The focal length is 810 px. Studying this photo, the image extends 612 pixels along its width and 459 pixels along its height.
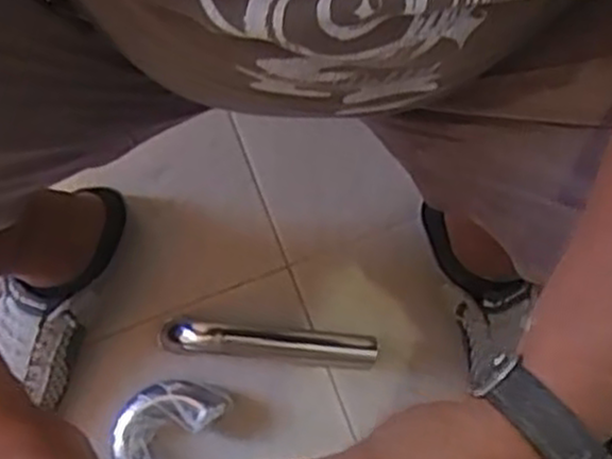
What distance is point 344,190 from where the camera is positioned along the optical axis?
844mm

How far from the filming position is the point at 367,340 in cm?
80.1

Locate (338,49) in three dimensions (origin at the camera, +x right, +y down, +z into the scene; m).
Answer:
(0.014, -0.076, 0.343)

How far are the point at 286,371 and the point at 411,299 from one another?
0.482 ft

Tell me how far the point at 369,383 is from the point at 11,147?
1.533 feet

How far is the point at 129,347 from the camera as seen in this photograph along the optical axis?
797mm

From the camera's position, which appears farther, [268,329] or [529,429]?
[268,329]

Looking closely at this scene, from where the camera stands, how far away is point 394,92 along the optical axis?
406 mm

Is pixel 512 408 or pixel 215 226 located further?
pixel 215 226

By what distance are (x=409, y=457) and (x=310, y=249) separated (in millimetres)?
529

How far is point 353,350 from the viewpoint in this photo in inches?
31.36

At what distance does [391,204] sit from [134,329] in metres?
0.287

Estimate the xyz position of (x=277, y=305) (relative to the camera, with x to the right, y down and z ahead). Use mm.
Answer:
(-28, 76, 818)

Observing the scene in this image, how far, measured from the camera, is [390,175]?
846 mm

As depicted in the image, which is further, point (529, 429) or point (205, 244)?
point (205, 244)

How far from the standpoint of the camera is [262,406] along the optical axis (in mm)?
819

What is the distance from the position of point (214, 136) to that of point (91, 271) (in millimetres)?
188

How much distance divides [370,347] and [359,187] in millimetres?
167

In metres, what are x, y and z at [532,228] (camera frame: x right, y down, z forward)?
(0.136, 0.000, 0.485)

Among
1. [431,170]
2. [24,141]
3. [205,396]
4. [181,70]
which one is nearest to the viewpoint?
[181,70]

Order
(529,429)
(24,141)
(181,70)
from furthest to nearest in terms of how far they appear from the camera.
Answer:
1. (24,141)
2. (181,70)
3. (529,429)

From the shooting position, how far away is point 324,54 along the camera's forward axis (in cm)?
34.0

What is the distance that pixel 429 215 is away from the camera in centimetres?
79.1
